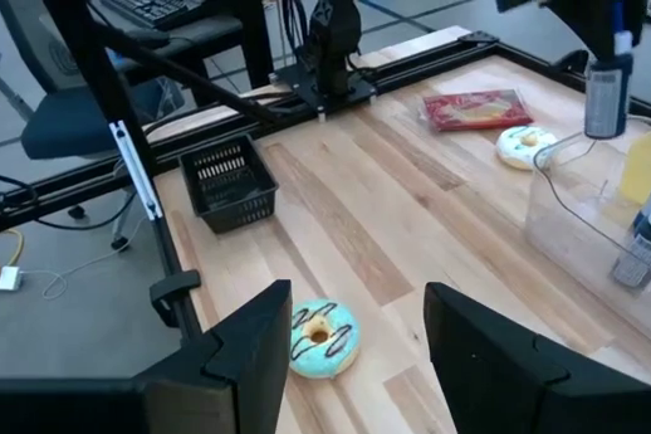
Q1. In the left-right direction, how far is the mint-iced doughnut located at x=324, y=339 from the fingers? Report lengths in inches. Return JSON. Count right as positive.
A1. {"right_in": -0.3}

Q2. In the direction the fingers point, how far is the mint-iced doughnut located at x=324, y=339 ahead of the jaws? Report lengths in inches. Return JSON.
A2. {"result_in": 9.6}

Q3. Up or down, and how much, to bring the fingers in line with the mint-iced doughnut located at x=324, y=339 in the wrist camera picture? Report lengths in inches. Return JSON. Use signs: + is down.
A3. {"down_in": 7.4}

